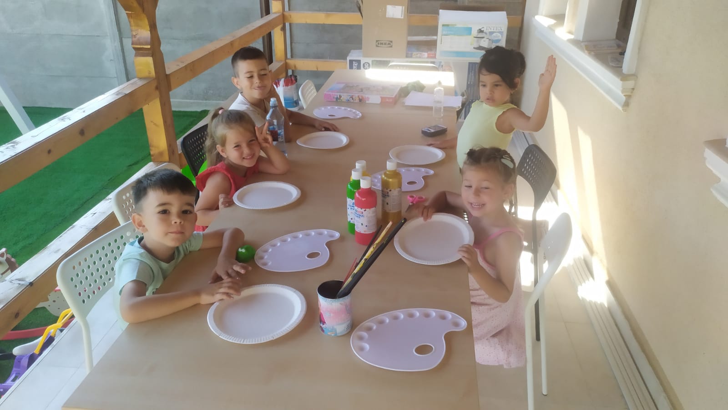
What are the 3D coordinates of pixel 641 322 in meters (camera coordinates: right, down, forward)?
(1.13, 0.48, 2.00)

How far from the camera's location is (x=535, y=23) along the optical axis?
3863mm

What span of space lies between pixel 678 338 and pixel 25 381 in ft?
8.15

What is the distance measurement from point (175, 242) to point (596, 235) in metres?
2.11

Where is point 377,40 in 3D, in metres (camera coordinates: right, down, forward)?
(0.11, -1.32, 3.98)

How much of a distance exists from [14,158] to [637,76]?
93.1 inches

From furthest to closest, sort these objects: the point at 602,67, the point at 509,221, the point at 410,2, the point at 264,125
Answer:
the point at 410,2, the point at 602,67, the point at 264,125, the point at 509,221

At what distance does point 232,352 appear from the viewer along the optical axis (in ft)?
3.32

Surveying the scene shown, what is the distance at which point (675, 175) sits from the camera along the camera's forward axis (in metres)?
1.74

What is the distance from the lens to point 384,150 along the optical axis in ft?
6.89

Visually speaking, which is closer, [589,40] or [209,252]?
[209,252]

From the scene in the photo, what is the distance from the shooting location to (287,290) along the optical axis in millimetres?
1173

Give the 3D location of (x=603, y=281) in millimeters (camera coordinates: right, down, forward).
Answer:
(1157, 370, 2383)

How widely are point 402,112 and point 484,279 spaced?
1.47 meters

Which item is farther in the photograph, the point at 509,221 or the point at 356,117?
the point at 356,117

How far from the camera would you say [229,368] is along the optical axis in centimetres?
97

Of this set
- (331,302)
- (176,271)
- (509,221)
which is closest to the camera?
(331,302)

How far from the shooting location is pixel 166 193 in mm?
1321

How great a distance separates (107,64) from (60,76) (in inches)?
24.2

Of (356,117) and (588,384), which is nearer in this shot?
(588,384)

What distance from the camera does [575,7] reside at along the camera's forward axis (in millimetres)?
2998

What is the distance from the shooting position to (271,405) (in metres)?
0.89

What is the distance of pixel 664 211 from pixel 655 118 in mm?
377
